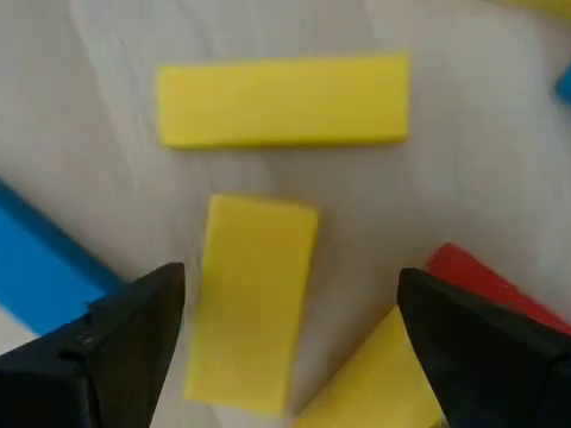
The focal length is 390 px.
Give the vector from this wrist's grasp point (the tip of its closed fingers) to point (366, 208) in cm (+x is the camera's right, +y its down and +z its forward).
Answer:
(2.3, -2.2, 2.2)

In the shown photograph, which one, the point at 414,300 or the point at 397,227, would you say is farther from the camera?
the point at 397,227

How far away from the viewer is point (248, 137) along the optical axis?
0.115 meters

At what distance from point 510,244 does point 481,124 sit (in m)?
0.041

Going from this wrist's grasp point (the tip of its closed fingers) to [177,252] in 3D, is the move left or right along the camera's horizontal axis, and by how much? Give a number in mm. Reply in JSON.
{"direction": "left", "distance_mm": 42}

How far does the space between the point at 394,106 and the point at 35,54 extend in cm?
12.2

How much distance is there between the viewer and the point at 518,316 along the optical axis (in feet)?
0.244

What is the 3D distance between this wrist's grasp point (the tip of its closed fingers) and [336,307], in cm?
3.1

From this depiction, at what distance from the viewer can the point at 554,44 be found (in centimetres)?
12.5

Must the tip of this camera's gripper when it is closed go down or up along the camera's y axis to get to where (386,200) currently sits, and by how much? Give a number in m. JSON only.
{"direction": "up", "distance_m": 0.025}

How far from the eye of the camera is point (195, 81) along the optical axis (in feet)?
0.374

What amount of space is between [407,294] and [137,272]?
9.1 cm

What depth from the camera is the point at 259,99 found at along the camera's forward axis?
0.374 ft

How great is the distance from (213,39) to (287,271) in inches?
3.19

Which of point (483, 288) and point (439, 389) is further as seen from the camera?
point (483, 288)

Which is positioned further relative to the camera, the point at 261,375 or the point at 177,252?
the point at 177,252

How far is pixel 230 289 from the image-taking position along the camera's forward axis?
0.344ft

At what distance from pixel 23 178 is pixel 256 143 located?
88 millimetres

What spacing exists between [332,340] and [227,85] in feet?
0.302

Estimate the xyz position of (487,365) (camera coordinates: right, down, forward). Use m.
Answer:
(0.039, 0.030, 0.077)

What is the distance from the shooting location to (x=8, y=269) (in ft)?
0.396

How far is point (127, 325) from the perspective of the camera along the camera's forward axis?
71 millimetres

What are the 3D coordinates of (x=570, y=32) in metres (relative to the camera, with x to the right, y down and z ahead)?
(0.088, -0.056, 0.124)

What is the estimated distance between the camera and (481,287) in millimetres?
119

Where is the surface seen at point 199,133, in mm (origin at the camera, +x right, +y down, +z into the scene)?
(-26, -24, 115)
